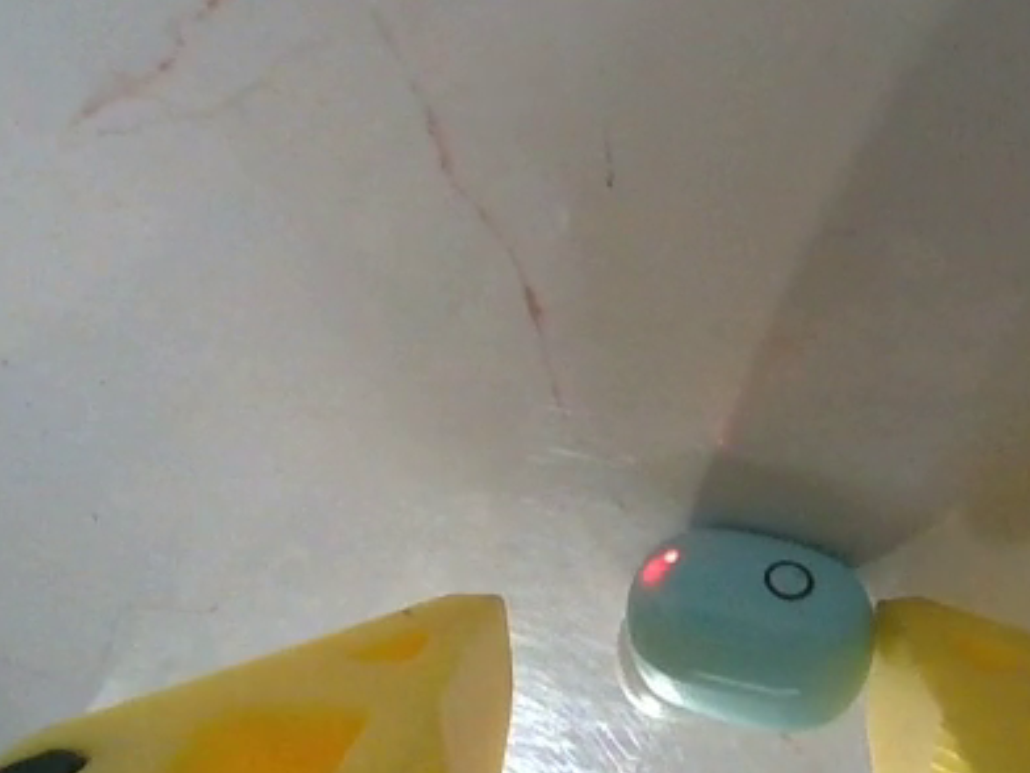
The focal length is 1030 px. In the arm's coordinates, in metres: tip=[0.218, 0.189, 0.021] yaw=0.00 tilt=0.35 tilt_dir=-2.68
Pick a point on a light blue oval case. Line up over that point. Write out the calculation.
Light blue oval case: pixel (747, 629)
Where the gripper would land: (690, 646)
Gap right in the image: about 0.006 m
Gap up in the image: about 0.008 m
Image right, in the arm's axes = (cos(yaw), sin(yaw)) = (cos(0.00), sin(0.00)) = (1.000, 0.000)
Image up, in the arm's axes = (-sin(yaw), cos(yaw)) = (0.000, 1.000)
Move = gap right * image right + gap up * image up = 0.006 * (1.000, 0.000) + 0.008 * (0.000, 1.000) = (0.006, 0.008) m
New position = tip + move = (0.218, 0.189) + (0.006, 0.008) = (0.224, 0.197) m
Length of the move = sqrt(0.006^2 + 0.008^2) = 0.010 m
Lined up already (within 0.02 m)? 0.010 < 0.02, so yes
